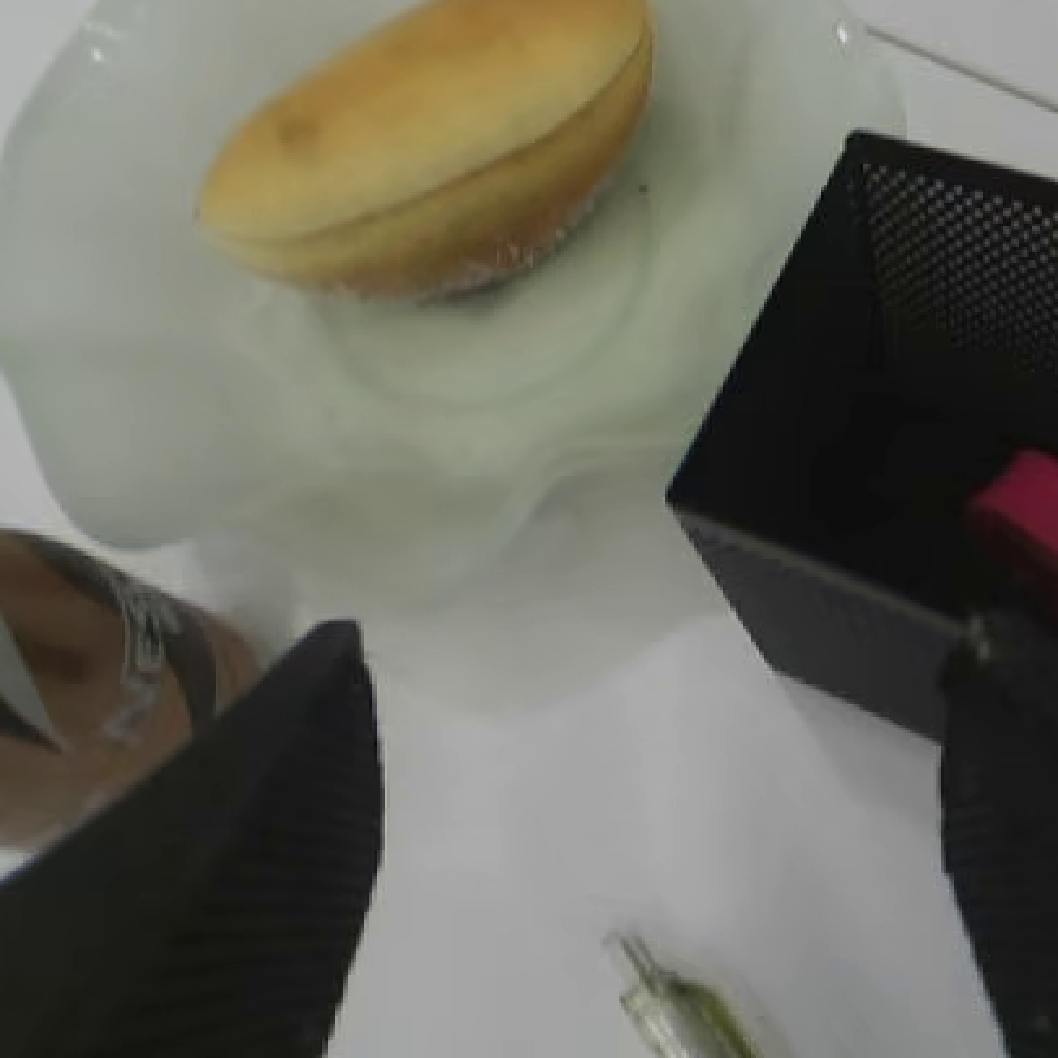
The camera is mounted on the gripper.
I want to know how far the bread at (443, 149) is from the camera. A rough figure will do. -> It's roughly 11 in from the lens.
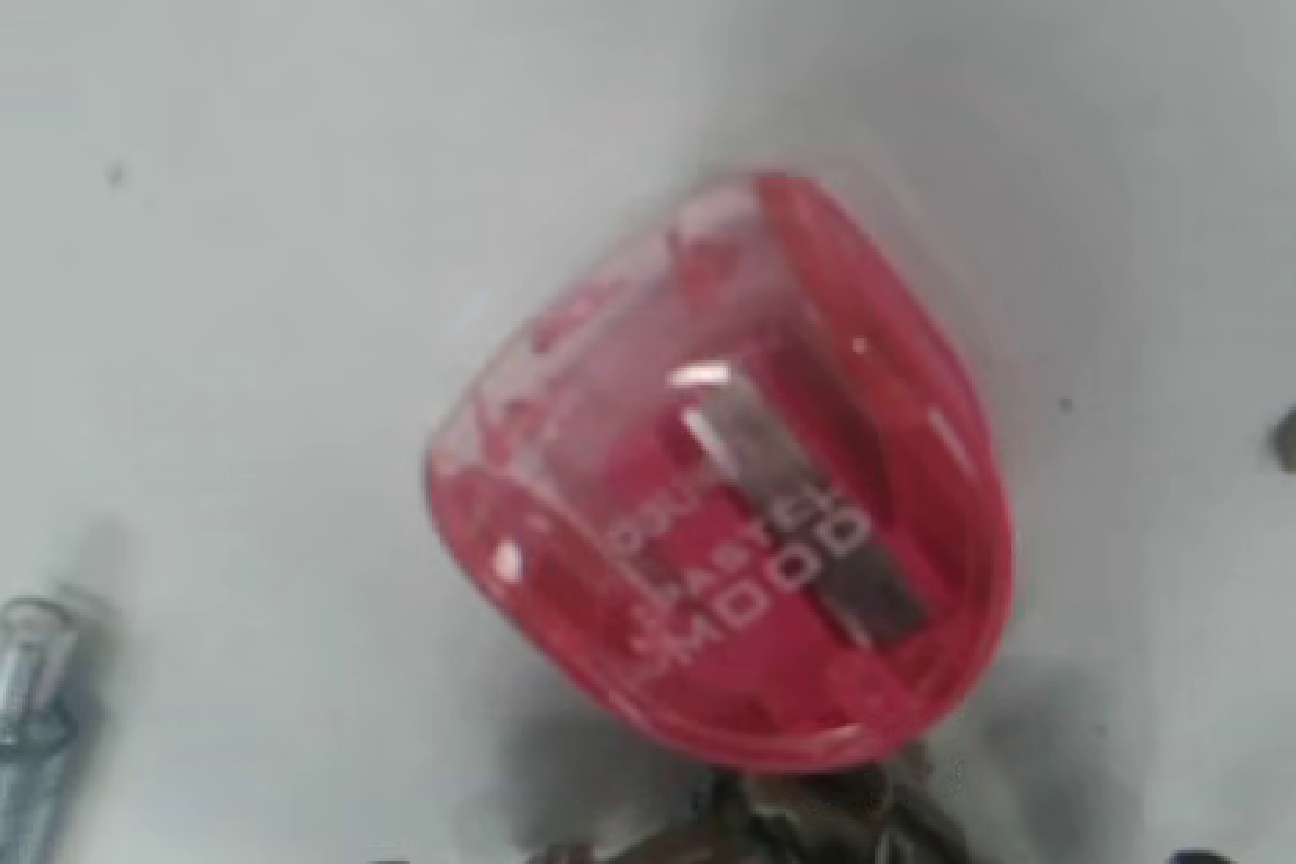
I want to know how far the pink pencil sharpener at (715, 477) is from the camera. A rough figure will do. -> It's roughly 4 in from the lens.
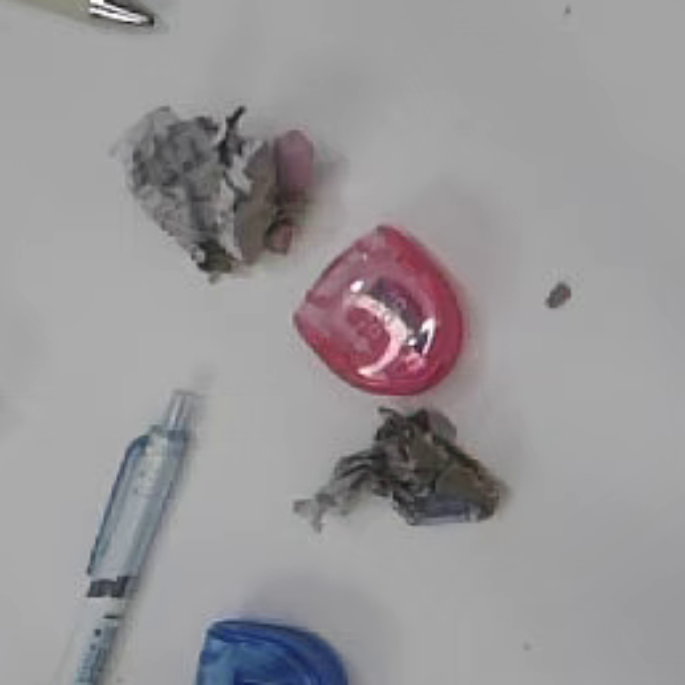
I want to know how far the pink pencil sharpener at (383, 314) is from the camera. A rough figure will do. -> It's roughly 13 in from the lens.
